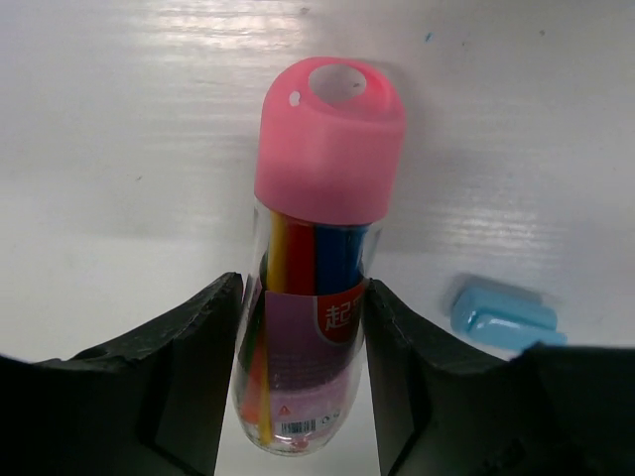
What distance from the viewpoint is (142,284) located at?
0.181 meters

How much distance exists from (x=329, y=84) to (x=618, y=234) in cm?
13.1

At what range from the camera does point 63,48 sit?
13.7 centimetres

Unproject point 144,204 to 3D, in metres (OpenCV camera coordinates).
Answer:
(-0.073, -0.015, 0.163)

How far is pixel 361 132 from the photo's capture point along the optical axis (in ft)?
0.344

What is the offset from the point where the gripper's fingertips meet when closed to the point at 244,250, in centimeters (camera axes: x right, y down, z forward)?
(-2.6, -1.3, 2.0)

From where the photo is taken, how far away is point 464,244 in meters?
0.163

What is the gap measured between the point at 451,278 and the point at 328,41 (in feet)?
0.353

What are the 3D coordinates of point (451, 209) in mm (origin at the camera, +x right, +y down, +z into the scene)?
(54, -13, 156)

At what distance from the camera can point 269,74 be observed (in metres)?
0.137

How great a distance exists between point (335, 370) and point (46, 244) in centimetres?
14.2

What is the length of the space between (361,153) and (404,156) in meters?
0.046

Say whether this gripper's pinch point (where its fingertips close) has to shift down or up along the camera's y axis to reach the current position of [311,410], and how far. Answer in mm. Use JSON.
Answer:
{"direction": "down", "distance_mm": 41}

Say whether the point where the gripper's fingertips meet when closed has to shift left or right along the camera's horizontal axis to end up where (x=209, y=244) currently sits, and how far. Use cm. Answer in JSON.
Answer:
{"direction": "left", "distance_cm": 4.1}

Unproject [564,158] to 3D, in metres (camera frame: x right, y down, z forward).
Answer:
(0.092, -0.031, 0.144)

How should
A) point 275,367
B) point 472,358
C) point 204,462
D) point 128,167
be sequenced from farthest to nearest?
1. point 128,167
2. point 275,367
3. point 204,462
4. point 472,358

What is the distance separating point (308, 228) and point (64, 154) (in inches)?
4.41

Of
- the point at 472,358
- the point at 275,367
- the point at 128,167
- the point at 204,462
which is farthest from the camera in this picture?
the point at 128,167

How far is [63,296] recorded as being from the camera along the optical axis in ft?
0.613

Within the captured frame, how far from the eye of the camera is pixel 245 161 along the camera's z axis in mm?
152

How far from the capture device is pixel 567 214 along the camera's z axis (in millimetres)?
154

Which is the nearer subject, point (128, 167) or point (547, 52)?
point (547, 52)

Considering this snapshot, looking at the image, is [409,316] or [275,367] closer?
[409,316]

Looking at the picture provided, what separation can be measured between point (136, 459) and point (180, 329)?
2.9 cm

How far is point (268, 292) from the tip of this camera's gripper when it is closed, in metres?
0.031

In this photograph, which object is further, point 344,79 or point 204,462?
point 344,79

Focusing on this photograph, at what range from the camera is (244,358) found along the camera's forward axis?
13.1 centimetres
